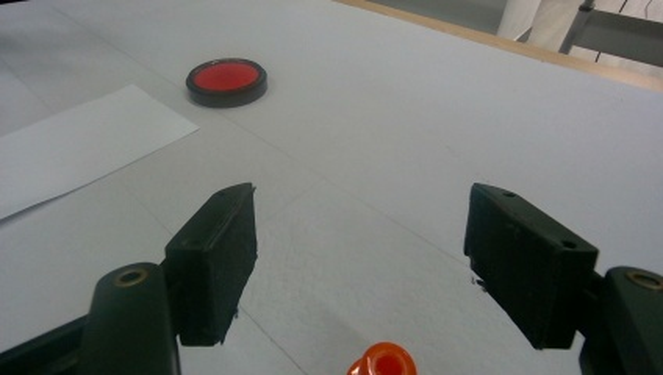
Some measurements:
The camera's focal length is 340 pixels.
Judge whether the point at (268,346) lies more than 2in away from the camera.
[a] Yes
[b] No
[a]
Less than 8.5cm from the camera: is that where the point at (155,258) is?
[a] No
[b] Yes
[a]
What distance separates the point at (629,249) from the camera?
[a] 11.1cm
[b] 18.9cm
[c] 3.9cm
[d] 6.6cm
[b]
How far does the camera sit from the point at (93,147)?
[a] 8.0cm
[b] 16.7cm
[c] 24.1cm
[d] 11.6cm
[c]
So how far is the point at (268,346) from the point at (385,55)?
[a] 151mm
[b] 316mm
[b]
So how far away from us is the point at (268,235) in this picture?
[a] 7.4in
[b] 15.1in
[a]
